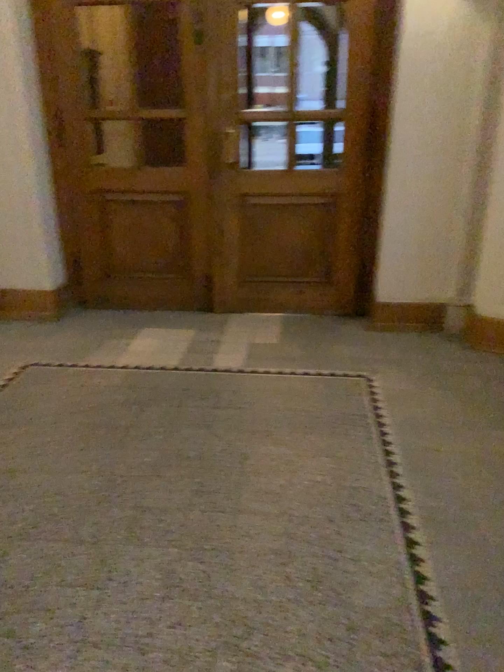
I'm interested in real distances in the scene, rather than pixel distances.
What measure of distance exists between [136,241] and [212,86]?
123 cm

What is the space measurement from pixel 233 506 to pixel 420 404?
126 centimetres

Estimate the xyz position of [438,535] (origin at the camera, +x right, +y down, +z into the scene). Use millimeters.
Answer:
(691, 762, 2049)

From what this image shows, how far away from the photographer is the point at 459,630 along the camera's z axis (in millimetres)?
1694

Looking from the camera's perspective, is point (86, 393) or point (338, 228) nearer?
point (86, 393)

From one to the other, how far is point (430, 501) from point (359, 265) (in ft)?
7.34

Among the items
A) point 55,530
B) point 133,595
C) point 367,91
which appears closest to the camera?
point 133,595

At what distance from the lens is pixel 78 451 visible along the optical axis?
2.55m

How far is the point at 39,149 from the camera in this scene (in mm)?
3939

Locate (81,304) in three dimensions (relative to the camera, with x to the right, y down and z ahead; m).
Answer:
(-1.32, -0.19, 4.34)

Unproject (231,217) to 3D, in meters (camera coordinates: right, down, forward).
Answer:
(-0.15, -0.81, 4.05)

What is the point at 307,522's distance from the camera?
2.12m

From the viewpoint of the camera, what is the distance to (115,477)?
237 centimetres

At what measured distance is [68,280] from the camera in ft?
13.8

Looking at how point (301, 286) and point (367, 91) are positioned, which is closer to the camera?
point (367, 91)

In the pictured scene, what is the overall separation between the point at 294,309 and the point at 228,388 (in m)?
1.30

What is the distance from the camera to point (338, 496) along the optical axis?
2.27 m

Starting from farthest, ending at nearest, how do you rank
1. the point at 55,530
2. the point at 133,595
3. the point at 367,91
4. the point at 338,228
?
the point at 338,228
the point at 367,91
the point at 55,530
the point at 133,595

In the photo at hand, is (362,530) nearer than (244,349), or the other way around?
(362,530)

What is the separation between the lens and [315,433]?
2703 mm

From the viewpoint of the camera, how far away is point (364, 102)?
146 inches

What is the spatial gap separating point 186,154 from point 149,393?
1799mm

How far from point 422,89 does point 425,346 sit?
5.32ft
